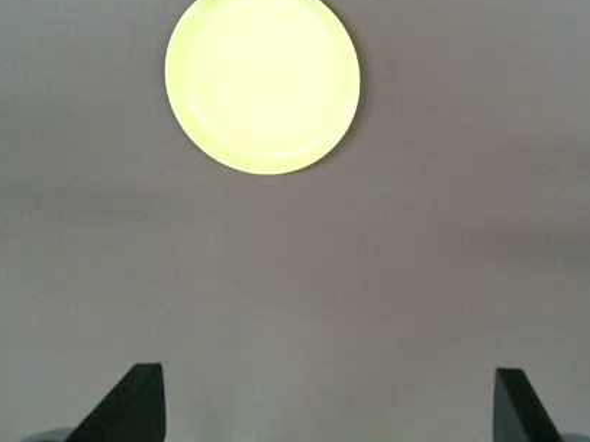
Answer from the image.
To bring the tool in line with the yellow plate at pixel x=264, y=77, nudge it left.
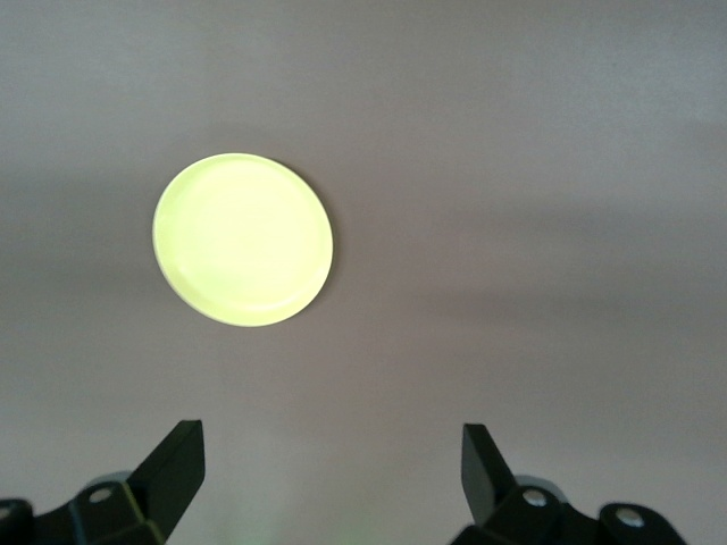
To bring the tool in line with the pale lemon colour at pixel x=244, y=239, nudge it left.
